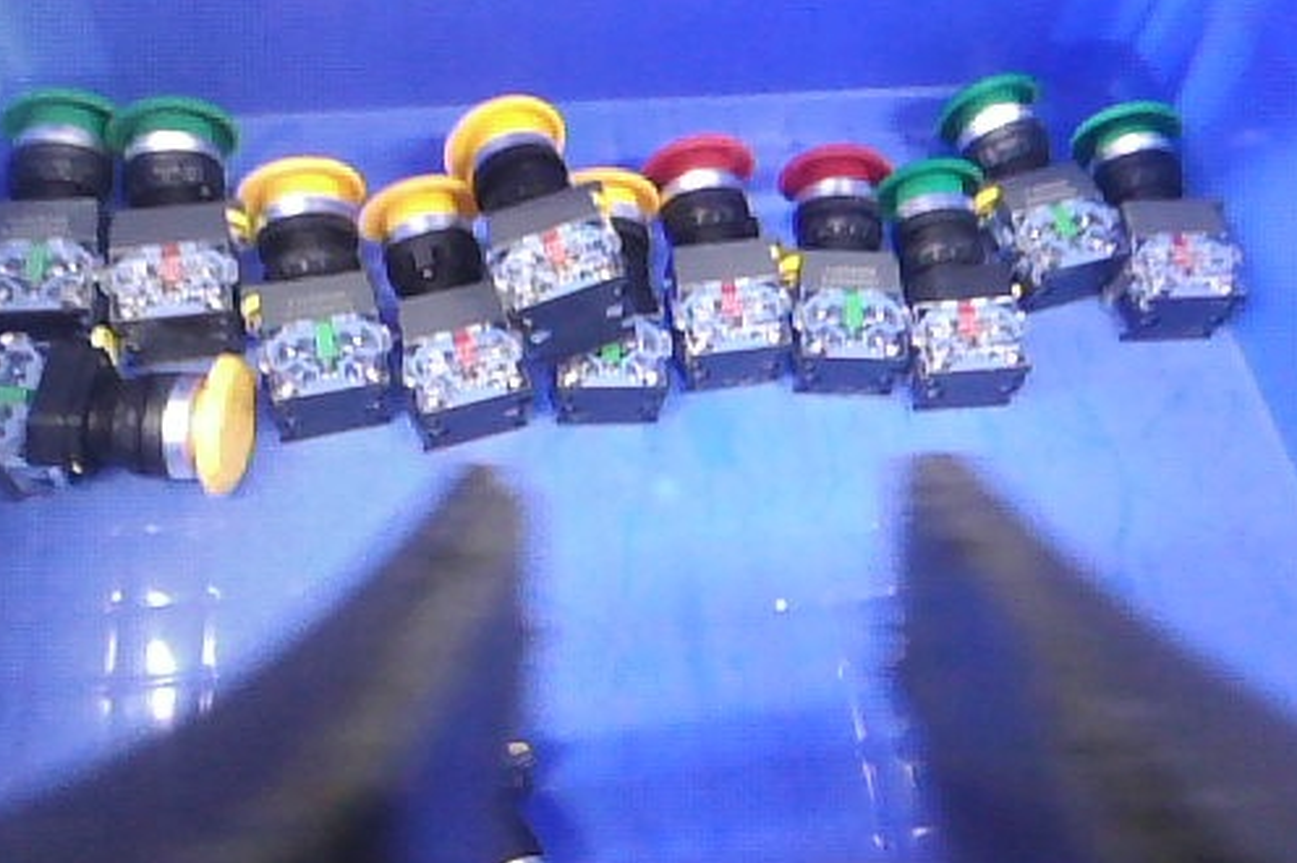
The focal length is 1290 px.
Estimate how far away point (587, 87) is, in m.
0.455
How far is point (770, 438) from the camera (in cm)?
40.2
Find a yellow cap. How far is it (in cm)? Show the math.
Location: (519, 111)
Edge pixels: (445, 151), (558, 115)
Span in the image = √((558 - 445)² + (151 - 115)²) = 119 px
Actual span ≈ 3.6 cm
Distance from the camera = focal length × actual span / span in the image = 1290 × 3.6 / 119 = 39.0 cm
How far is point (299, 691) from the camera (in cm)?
7.4
